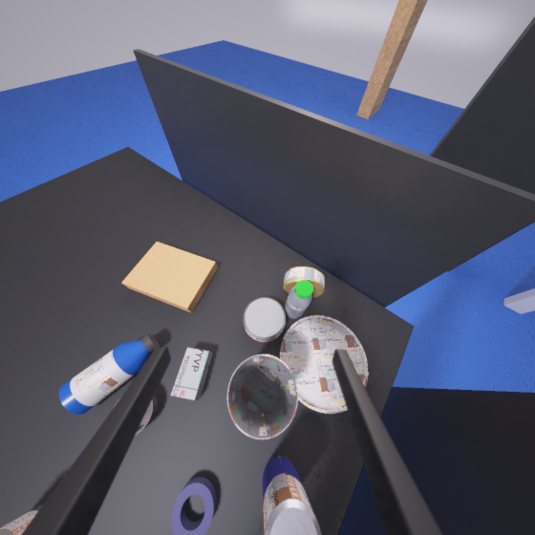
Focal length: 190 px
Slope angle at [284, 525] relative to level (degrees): 0°
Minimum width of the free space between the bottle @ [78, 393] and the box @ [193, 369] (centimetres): 5.4 cm
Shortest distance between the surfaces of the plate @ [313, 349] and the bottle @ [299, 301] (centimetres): 0.7 cm
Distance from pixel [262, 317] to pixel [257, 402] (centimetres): 14.2 cm
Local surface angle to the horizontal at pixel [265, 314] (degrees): 0°
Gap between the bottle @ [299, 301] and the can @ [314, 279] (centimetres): 0.8 cm
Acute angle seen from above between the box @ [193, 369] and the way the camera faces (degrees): 5°
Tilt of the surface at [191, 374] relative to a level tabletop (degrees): 0°
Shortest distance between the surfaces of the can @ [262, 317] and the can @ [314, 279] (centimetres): 3.3 cm
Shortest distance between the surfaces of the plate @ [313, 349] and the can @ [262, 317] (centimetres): 0.8 cm
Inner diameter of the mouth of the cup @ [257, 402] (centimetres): 8.3 cm
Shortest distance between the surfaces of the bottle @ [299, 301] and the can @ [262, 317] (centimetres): 0.7 cm
